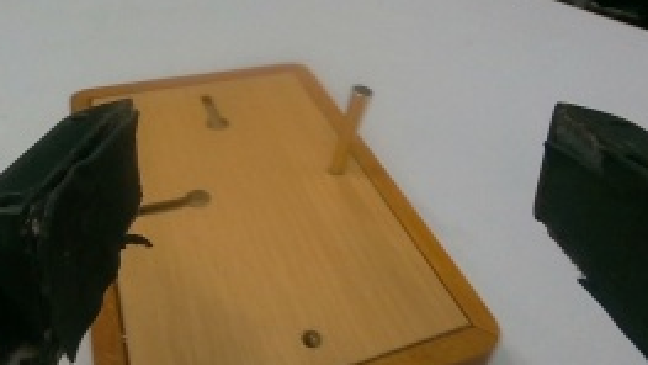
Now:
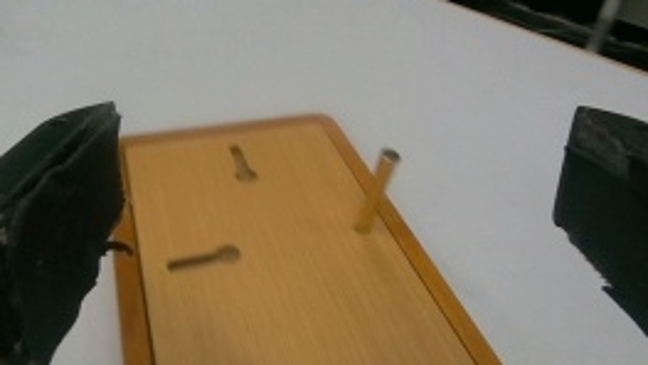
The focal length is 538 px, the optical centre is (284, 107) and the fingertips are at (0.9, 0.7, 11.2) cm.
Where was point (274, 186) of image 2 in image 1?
[246, 132]
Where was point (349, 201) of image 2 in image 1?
[323, 145]
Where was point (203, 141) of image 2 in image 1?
[173, 92]
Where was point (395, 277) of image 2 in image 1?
[369, 215]
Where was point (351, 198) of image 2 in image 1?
[325, 142]
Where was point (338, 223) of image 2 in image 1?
[312, 166]
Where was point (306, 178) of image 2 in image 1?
[279, 124]
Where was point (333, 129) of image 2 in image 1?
[308, 77]
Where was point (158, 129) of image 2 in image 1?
[128, 80]
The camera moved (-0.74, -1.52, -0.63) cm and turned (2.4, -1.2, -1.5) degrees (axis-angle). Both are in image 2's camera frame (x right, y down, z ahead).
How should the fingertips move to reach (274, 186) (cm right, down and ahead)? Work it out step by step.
Match in image 1: (246, 132)
Lens distortion: small
With the camera's turn undone = (246, 132) rotated by (-2.4, 1.2, 1.5) degrees = (256, 154)
Parallax in y = 154 - 186 = -32 px
Pixels from centre = 154 - 107 = 47 px
Depth = (focal length * move down - pixels from centre * move ahead) / parallax = (538 * (-1.52) - 47 * (-0.63)) / (-32) = (-817.76 - (-29.61)) / (-32) = -788.15 / (-32) = 24.6 cm
Right of the camera = (x - centre x) * depth / focal length = (274 - 284) * 24.6 / 538 = -0.5 cm
Down from the camera = (y - centre y) * depth / focal length = (186 - 107) * 24.6 / 538 = 3.6 cm
Offset = (right, down, depth) - fingertips = (-0.5, 3.6, 24.6) - (0.9, 0.7, 11.2) = (-1.4, 2.9, 13.4) cm
Between the fingers? no
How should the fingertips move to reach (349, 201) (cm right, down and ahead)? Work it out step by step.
Match in image 1: (323, 145)
Lens distortion: small
With the camera's turn undone = (323, 145) rotated by (-2.4, 1.2, 1.5) degrees = (333, 169)
Parallax in y = 169 - 201 = -32 px
Pixels from centre = 169 - 107 = 62 px
Depth = (focal length * move down - pixels from centre * move ahead) / parallax = (538 * (-1.52) - 62 * (-0.63)) / (-32) = (-817.76 - (-39.06)) / (-32) = -778.7 / (-32) = 24.3 cm
Right of the camera = (x - centre x) * depth / focal length = (349 - 284) * 24.3 / 538 = 2.9 cm
Down from the camera = (y - centre y) * depth / focal length = (201 - 107) * 24.3 / 538 = 4.2 cm
Offset = (right, down, depth) - fingertips = (2.9, 4.2, 24.3) - (0.9, 0.7, 11.2) = (2.0, 3.5, 13.1) cm
Between the fingers? no
